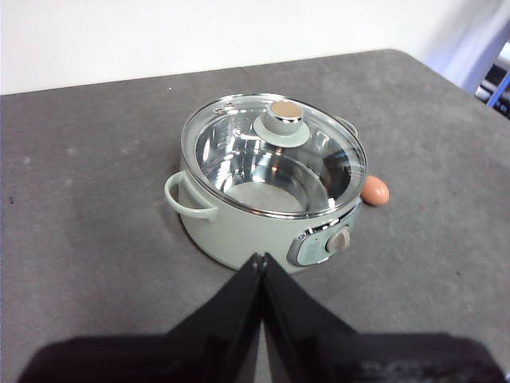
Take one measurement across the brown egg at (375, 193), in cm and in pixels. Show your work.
Actual size ≈ 4.5 cm
Edges: (371, 204), (381, 180)
Size in pixels = √((381 − 371)² + (204 − 180)²) = 26 px
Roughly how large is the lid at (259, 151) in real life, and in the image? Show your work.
Actual size ≈ 23.6 cm
Edges: (184, 126), (362, 186)
Size in pixels = √((362 − 184)² + (186 − 126)²) = 188 px
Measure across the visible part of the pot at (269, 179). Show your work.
Actual size ≈ 21.7 cm
Edges: (181, 156), (355, 214)
Size in pixels = √((355 − 181)² + (214 − 156)²) = 183 px
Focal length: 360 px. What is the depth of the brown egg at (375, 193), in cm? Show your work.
Distance from the camera = focal length × actual size / size in pixels = 360 × 4.5 / 26 = 62.3 cm
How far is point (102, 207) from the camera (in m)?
0.527
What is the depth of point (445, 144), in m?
0.777
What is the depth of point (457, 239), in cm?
58.8
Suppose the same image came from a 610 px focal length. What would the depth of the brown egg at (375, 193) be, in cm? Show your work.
Distance from the camera = focal length × actual size / size in pixels = 610 × 4.5 / 26 = 105.6 cm
